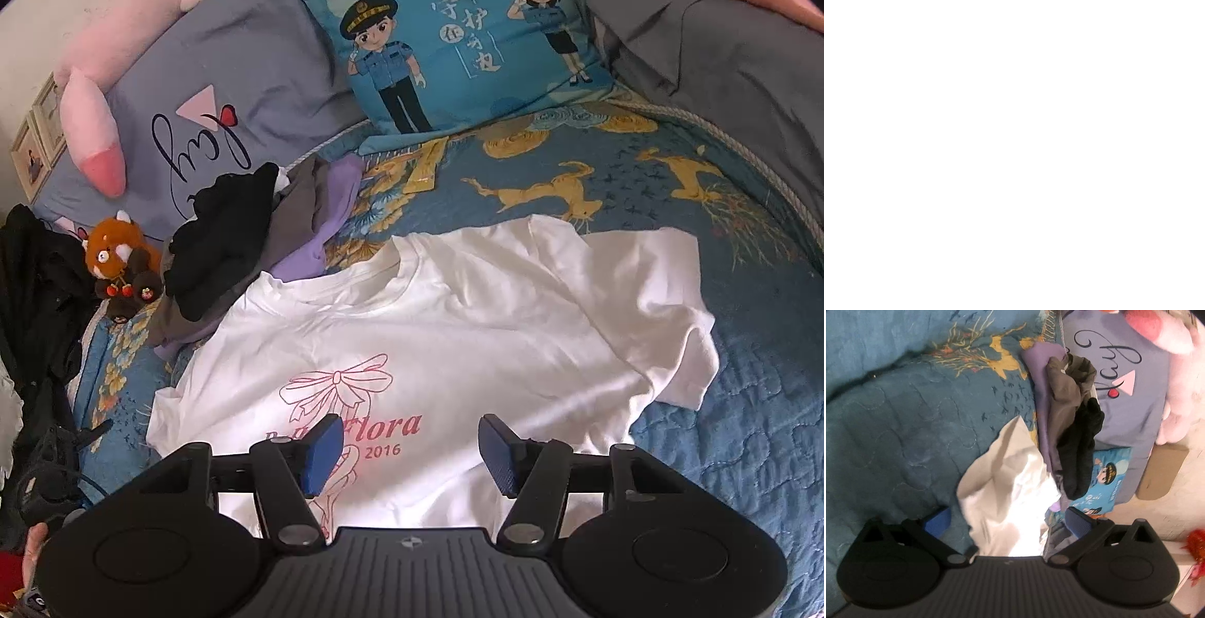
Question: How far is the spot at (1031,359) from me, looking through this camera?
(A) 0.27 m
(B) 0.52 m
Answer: (A)

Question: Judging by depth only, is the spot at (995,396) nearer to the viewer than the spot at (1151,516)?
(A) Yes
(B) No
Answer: (A)

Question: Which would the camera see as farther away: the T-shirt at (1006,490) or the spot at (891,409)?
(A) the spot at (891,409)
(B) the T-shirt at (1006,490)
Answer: (B)

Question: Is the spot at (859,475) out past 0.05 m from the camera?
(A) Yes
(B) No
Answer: (A)

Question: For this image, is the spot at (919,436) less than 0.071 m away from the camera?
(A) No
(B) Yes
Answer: (A)

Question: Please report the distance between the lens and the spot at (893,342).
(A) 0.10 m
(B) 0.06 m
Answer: (A)

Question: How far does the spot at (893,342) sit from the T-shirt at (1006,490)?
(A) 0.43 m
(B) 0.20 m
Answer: (B)

